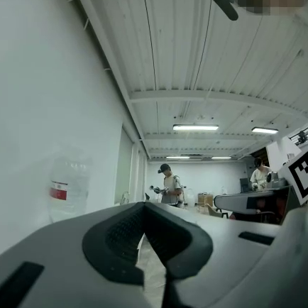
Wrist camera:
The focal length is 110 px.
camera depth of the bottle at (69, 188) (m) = 0.51
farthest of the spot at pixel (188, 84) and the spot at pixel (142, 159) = spot at pixel (142, 159)
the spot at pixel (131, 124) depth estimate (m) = 2.79
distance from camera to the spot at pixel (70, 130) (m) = 0.76
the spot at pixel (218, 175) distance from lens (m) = 5.70
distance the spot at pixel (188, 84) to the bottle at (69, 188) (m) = 2.30
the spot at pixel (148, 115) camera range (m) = 2.75
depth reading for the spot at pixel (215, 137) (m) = 3.71
